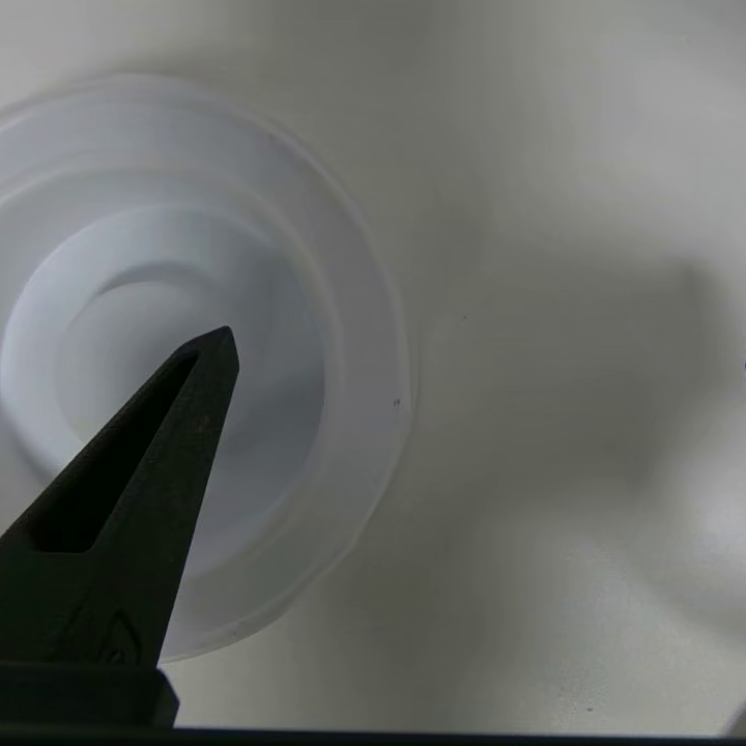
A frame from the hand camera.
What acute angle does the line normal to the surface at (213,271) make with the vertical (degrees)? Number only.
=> 15
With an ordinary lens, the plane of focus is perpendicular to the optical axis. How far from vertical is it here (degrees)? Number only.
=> 83
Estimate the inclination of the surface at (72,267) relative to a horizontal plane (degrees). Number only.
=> 28
